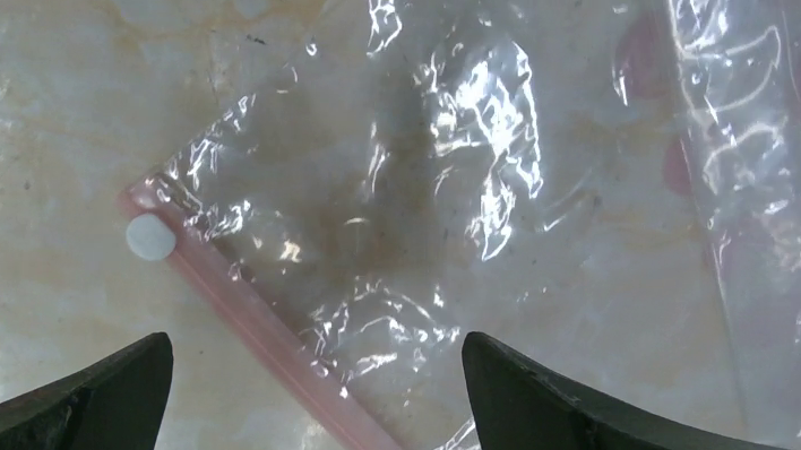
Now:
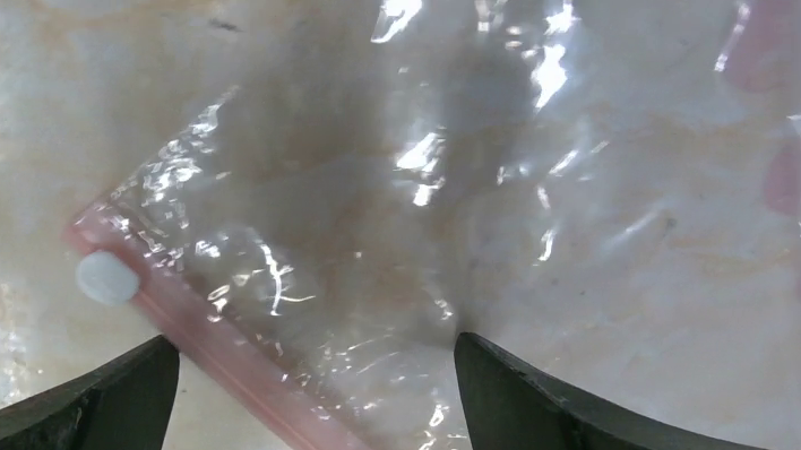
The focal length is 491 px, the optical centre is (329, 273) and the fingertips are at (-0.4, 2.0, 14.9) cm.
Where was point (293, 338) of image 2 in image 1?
[300, 298]
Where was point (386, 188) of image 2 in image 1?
[374, 169]
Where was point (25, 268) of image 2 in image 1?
[81, 230]
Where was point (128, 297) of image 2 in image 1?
[165, 255]
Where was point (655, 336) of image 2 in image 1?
[597, 302]
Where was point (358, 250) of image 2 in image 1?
[352, 221]
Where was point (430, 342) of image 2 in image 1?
[413, 304]
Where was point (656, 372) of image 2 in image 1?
[602, 337]
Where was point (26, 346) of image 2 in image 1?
[71, 303]
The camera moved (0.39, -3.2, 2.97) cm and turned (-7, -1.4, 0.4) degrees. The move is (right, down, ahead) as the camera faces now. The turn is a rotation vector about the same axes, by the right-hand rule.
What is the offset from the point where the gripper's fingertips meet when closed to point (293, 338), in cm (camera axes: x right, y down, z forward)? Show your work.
Match in image 1: (300, 298)
Lens distortion: small
Corrected for the turn = (300, 298) rotated by (7, 1.4, -0.4) degrees = (312, 238)
Shift in y = 238 − 338 = -100 px
Pixels from centre = 238 − 273 = -35 px
Depth = (focal length × move down − pixels from centre × move ahead) ÷ shift = (491 × (-3.2) − (-35) × 2.97) ÷ (-100) = (-1571.2 − (-103.95)) ÷ (-100) = -1467.25 ÷ (-100) = 14.7 cm
Right of the camera = (x − centre x) × depth ÷ focal length = (293 − 329) × 14.7 ÷ 491 = -1.1 cm
Down from the camera = (y − centre y) × depth ÷ focal length = (338 − 273) × 14.7 ÷ 491 = 1.9 cm
Offset = (right, down, depth) − fingertips = (-1.1, 1.9, 14.7) − (-0.4, 2.0, 14.9) = (-0.7, -0.1, -0.2) cm
Between the fingers? yes
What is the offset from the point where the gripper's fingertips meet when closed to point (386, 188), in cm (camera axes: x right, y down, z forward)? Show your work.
Match in image 1: (374, 169)
Lens distortion: small
Corrected for the turn = (374, 169) rotated by (7, 1.4, -0.4) degrees = (387, 104)
Shift in y = 104 − 188 = -84 px
Pixels from centre = 104 − 273 = -169 px
Depth = (focal length × move down − pixels from centre × move ahead) ÷ shift = (491 × (-3.2) − (-169) × 2.97) ÷ (-84) = (-1571.2 − (-501.93)) ÷ (-84) = -1069.27 ÷ (-84) = 12.7 cm
Right of the camera = (x − centre x) × depth ÷ focal length = (386 − 329) × 12.7 ÷ 491 = 1.5 cm
Down from the camera = (y − centre y) × depth ÷ focal length = (188 − 273) × 12.7 ÷ 491 = -2.2 cm
Offset = (right, down, depth) − fingertips = (1.5, -2.2, 12.7) − (-0.4, 2.0, 14.9) = (1.9, -4.2, -2.2) cm
Between the fingers? no
